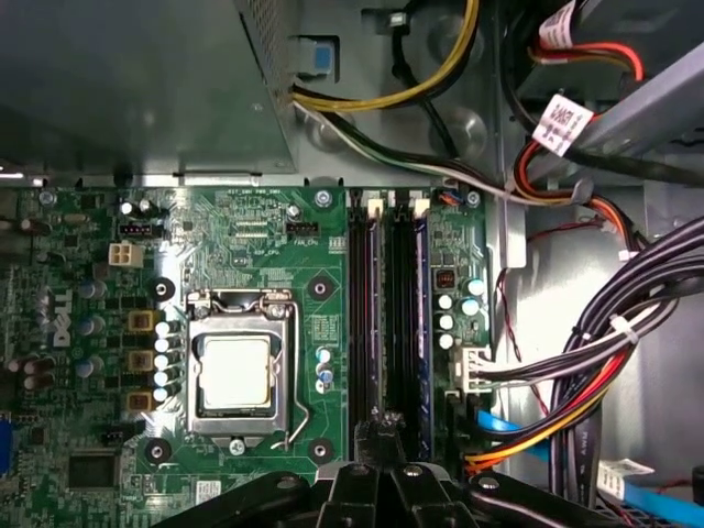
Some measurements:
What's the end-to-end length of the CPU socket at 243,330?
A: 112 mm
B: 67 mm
B

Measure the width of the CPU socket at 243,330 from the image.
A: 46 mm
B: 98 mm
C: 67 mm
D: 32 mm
A

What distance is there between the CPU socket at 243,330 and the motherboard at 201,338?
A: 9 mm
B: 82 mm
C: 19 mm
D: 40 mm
C

